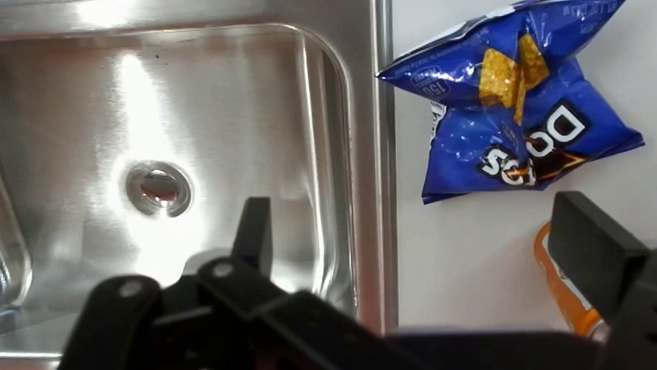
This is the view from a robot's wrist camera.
[request] Distance of the spot at (228, 122) from the lens?
[A] 47 cm
[B] 25 cm
[C] 91 cm
[reply] A
[request] Give me the depth of the spot at (494, 254).
[A] 10 cm
[B] 21 cm
[C] 91 cm
[D] 43 cm
[reply] D
[request] Would you say the spot at (563, 127) or the spot at (598, 162) is farther from the camera?
[A] the spot at (563, 127)
[B] the spot at (598, 162)
[reply] B
[request] Work out how much farther the spot at (635, 36) lies from the camera than the spot at (263, 230) does.
[A] 7 cm
[B] 12 cm
[C] 21 cm
[reply] C
[request] Give the depth of the spot at (417, 21) relative to the camera.
[A] 34 cm
[B] 56 cm
[reply] A
